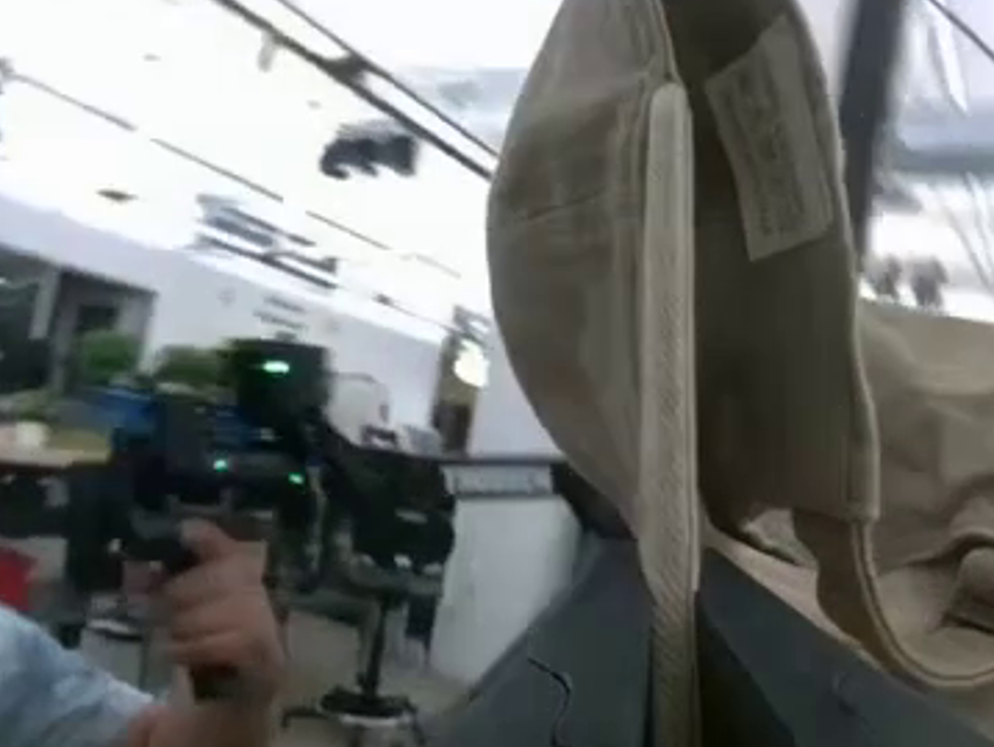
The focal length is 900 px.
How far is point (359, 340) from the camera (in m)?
4.514
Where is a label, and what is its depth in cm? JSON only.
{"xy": [759, 98], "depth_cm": 13.0}
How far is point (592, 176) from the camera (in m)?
0.123
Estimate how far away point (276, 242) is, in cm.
448.2
